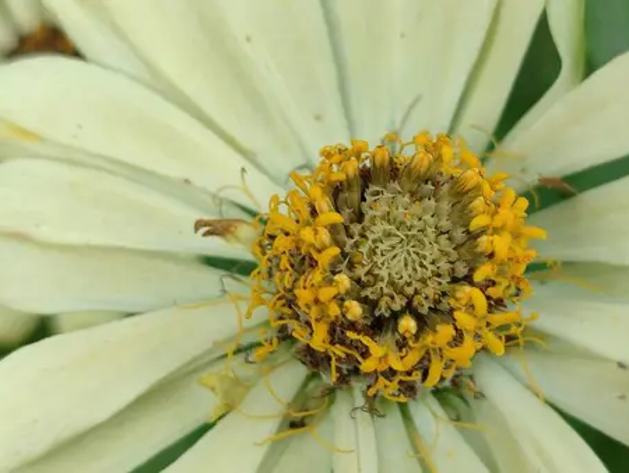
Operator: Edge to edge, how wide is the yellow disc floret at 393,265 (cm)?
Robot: About 2.3 cm
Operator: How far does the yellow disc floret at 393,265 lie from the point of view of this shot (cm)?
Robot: About 11.9 cm
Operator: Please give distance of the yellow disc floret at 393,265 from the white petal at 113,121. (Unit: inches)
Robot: About 1.0 in
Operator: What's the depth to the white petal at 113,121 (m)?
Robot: About 0.121 m
